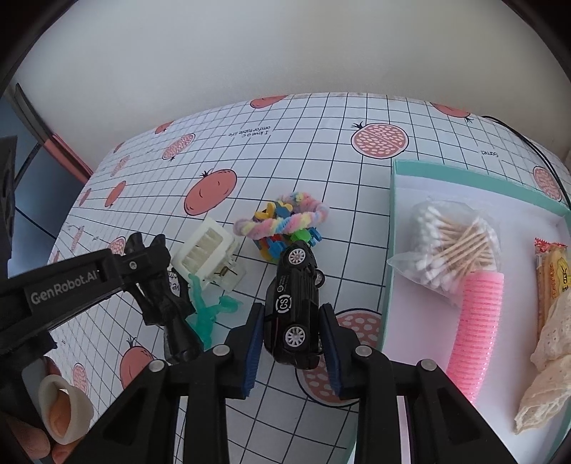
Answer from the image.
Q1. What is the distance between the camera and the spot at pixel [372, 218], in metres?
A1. 0.166 m

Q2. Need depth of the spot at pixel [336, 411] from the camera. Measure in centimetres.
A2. 11.3 cm

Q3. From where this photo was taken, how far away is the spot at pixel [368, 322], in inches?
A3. 5.3 in

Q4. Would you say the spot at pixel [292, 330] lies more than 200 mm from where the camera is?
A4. No

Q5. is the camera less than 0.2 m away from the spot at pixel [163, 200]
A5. No

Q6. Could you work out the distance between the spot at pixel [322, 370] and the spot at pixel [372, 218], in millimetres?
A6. 120 mm

